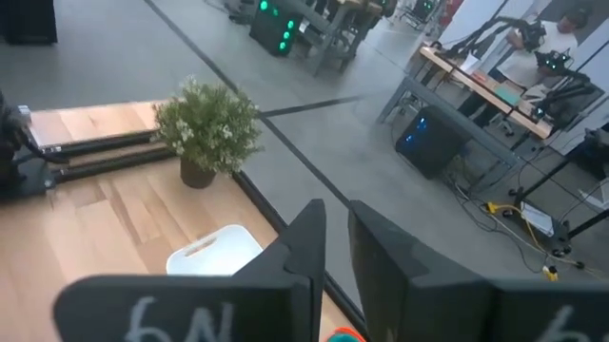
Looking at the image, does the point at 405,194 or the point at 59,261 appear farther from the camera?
the point at 405,194

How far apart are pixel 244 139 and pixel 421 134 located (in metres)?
2.638

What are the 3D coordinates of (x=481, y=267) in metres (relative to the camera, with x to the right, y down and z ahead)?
(1.351, 0.739, 2.294)

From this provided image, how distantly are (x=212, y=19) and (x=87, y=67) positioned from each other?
1.829 meters

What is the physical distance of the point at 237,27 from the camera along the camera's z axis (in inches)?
143.91

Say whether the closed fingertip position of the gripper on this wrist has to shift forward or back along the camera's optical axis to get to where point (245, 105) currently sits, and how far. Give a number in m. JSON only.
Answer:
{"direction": "forward", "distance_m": 0.445}

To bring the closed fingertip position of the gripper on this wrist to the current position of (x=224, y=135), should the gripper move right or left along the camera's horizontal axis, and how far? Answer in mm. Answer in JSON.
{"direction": "left", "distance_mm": 140}

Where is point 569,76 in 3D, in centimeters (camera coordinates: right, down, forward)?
(235.1, -82.0, 267.6)

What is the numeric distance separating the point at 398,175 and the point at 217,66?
191.1cm

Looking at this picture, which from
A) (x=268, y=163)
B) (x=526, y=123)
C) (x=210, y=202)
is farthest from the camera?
(x=526, y=123)

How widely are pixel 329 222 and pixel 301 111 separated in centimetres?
124.5

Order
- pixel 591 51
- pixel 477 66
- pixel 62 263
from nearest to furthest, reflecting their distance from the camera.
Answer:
pixel 62 263 → pixel 477 66 → pixel 591 51

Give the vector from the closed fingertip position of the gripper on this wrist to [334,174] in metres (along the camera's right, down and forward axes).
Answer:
(0.234, 0.019, 2.259)

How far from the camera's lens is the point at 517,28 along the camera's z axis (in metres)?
2.716

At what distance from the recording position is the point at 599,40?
10.443 feet

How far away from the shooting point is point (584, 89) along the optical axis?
2.656m

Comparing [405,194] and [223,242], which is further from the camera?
[405,194]

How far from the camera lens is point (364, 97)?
12.120 ft

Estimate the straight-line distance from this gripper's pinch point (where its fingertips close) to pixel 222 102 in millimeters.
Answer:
450

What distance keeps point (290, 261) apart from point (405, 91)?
131.56 inches

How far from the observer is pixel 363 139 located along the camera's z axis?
2952 mm

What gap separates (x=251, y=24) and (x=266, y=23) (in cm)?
23.4

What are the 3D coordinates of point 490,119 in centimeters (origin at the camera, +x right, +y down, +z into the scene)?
(171.1, -45.8, 277.5)

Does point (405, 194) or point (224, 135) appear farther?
point (405, 194)

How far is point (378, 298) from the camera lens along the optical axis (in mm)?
76

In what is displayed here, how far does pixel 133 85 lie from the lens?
2150mm

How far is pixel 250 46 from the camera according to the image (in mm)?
3422
